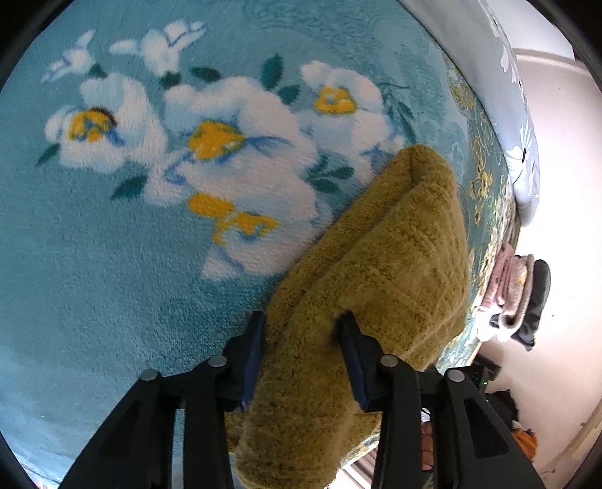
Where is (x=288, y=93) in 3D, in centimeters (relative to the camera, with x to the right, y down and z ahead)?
(-0.5, -7.4, 8.7)

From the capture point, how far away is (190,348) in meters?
0.100

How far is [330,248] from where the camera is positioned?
120 mm

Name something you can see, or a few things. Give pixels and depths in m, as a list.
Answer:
- teal flowered blanket (113, 263): 0.071 m
- mustard-yellow knitted sweater (380, 270): 0.112 m

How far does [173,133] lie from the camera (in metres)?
0.070

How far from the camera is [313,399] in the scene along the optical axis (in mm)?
96

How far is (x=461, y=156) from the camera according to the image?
0.187 metres

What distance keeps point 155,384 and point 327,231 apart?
10.7 cm

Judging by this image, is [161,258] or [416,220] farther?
[416,220]

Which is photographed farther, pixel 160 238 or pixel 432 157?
pixel 432 157

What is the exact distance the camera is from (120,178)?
0.064m

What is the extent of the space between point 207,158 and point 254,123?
25mm

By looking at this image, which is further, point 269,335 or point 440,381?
point 269,335

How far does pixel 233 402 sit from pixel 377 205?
0.399ft

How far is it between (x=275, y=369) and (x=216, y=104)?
4.77 inches

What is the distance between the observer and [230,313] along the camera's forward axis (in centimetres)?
10.6

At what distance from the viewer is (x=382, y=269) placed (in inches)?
4.42

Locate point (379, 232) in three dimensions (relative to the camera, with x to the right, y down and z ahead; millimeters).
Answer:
(43, -12, 118)
